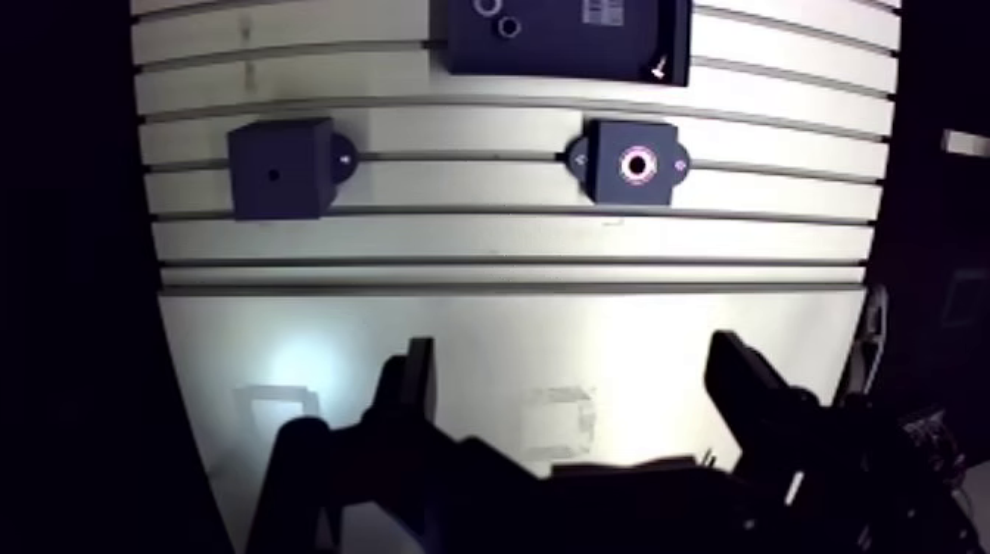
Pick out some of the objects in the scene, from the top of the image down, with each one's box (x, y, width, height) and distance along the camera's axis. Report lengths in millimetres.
1. black box with ring: [446, 0, 246, 87], 453 mm
2. black box with ring: [567, 121, 124, 85], 483 mm

